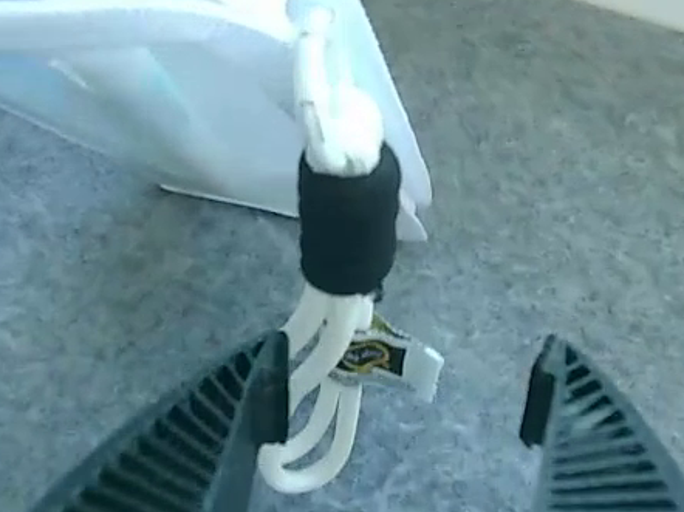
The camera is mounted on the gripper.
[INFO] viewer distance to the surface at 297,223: 29 cm
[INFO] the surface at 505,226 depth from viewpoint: 29 cm
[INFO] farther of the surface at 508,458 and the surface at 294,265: the surface at 294,265
